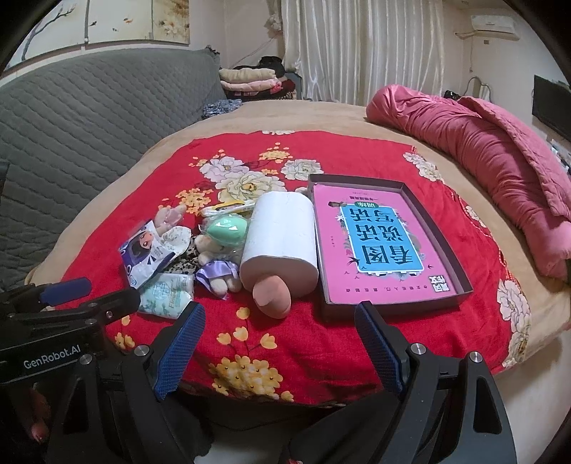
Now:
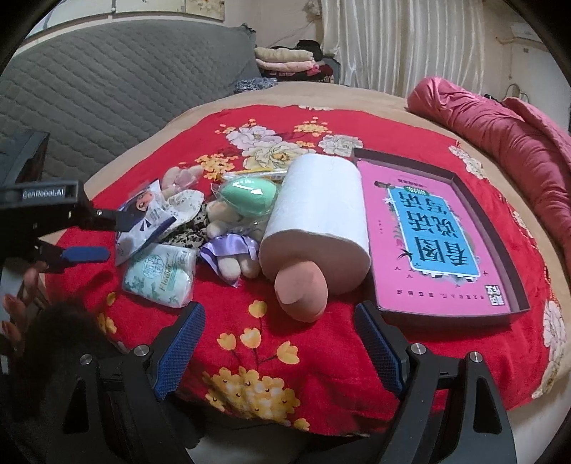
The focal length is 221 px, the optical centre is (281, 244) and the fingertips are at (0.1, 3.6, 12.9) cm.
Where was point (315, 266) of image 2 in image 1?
[279, 278]
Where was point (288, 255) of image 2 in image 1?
[260, 273]
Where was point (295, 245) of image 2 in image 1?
[264, 266]
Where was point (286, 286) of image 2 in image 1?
[260, 294]
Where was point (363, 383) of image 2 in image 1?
[327, 358]
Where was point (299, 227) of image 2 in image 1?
[265, 254]
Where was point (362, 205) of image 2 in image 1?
[312, 230]
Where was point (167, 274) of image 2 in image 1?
[173, 295]
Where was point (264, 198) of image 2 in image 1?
[238, 232]
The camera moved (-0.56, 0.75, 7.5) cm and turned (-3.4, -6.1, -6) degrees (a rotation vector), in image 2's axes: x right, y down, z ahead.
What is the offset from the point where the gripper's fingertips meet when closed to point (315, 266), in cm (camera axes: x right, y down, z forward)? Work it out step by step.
In image 1: (279, 278)
Lens distortion: too large to triangulate
Depth ≈ 15.7 cm
Right of the camera = (x − centre x) × depth / focal length = (315 − 281) × 15.7 / 221 = 2.4 cm
Down from the camera = (y − centre y) × depth / focal length = (266 − 244) × 15.7 / 221 = 1.6 cm
Offset = (right, down, depth) − fingertips = (2.4, 1.6, 15.7) − (0.1, 3.6, 12.9) = (2.3, -2.0, 2.8) cm
Between the fingers? no
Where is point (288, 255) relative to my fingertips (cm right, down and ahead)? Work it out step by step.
In image 1: (260, 273)
Lens distortion: small
Without the rotation = (260, 273) rotated by (3.4, 6.1, 6) degrees = (281, 259)
Shift in x = 281 − 288 = -7 px, too small to triangulate
Depth ≈ 17.1 cm
Right of the camera = (x − centre x) × depth / focal length = (288 − 281) × 17.1 / 221 = 0.5 cm
Down from the camera = (y − centre y) × depth / focal length = (255 − 244) × 17.1 / 221 = 0.9 cm
Offset = (right, down, depth) − fingertips = (0.5, 0.9, 17.1) − (0.1, 3.6, 12.9) = (0.4, -2.7, 4.2) cm
Between the fingers? no
